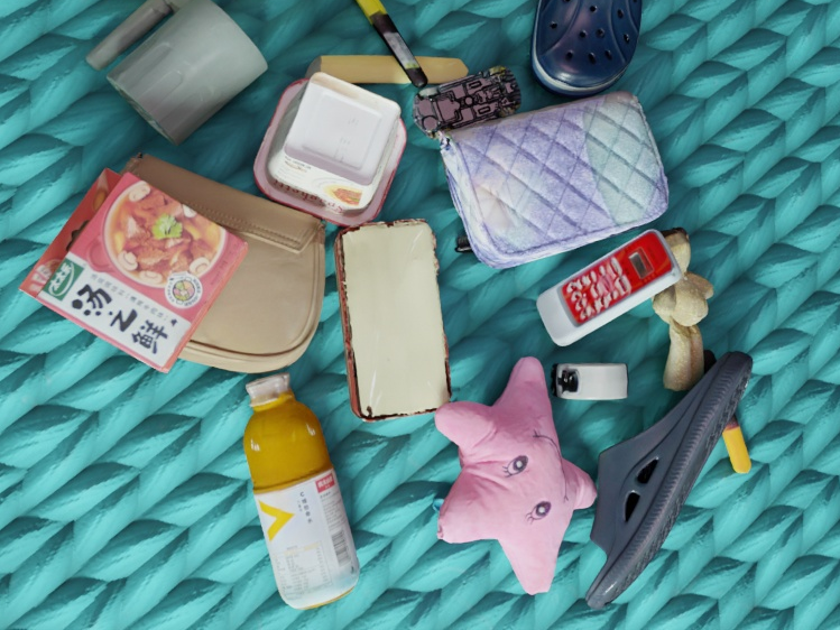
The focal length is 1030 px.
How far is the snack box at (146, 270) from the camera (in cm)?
76.5
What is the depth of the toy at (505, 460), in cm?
89.1
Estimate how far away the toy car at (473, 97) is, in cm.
95.5
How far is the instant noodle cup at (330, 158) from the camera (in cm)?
87.2
